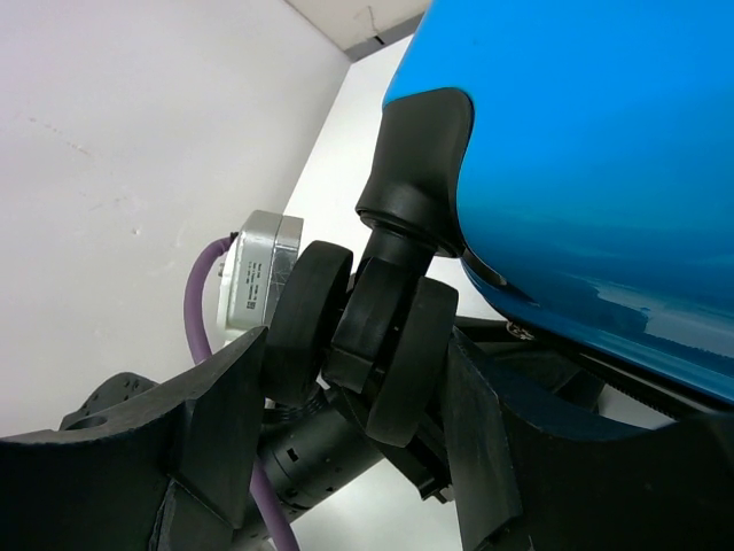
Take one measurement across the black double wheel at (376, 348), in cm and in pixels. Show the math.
Actual size ≈ 5.2 cm
Edge pixels: (276, 311), (439, 372)
Size in the image = √((439 - 276)² + (372 - 311)²) = 174 px
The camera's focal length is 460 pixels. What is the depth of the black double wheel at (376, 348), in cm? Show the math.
Distance from the camera = focal length × actual size / size in the image = 460 × 5.2 / 174 = 13.7 cm
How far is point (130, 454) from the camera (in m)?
0.063
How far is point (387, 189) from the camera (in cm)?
13.7
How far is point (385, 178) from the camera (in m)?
0.140
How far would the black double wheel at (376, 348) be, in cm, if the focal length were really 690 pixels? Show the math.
Distance from the camera = focal length × actual size / size in the image = 690 × 5.2 / 174 = 20.6 cm
